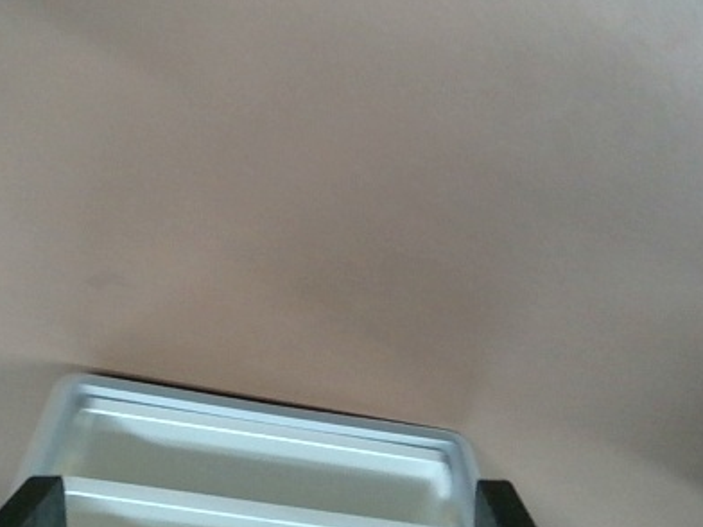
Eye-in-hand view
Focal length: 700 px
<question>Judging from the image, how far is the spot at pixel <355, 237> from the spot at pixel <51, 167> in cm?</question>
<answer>18.0</answer>
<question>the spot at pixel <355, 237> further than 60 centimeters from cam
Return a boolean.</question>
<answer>false</answer>
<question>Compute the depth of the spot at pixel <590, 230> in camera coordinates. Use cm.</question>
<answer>42.2</answer>
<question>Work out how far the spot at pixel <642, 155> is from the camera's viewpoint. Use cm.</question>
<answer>39.5</answer>
